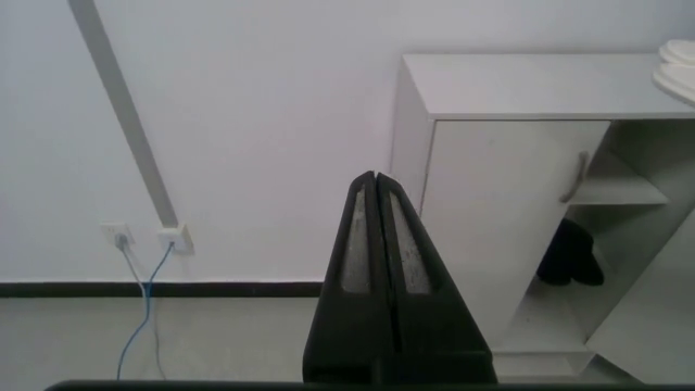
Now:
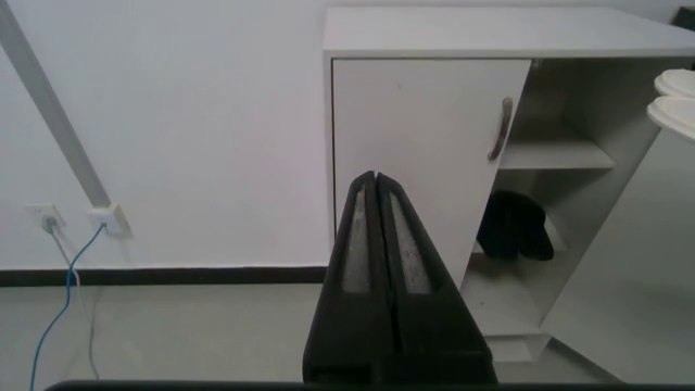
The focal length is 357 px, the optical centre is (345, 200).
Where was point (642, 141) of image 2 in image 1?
out of view
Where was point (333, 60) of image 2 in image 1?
[437, 121]
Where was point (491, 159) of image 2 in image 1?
[563, 201]
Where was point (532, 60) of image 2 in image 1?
[612, 120]
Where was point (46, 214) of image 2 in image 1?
[119, 233]
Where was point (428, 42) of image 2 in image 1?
[518, 105]
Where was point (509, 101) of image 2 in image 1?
[585, 154]
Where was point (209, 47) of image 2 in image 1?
[288, 87]
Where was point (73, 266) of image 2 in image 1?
[137, 279]
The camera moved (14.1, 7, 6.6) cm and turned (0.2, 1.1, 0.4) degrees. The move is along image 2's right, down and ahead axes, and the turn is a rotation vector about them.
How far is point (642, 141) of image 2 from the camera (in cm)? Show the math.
Match in image 1: out of view, so can't triangulate
Estimated depth: about 61.4 cm
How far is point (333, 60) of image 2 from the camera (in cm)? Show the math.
Match in image 1: (437, 121)
Lens distortion: small
Corrected for the turn = (437, 121) rotated by (-0.2, -1.1, -0.4) degrees = (429, 122)
Parallax in x = 429 - 333 = 96 px
Pixels from centre = 429 - 345 = 84 px
Depth = (focal length * move right - pixels from centre * move ahead) / parallax = (357 * 14.1 - 84 * 6.6) / 96 = (5033.7 - 554.4) / 96 = 4479.3 / 96 = 46.7 cm
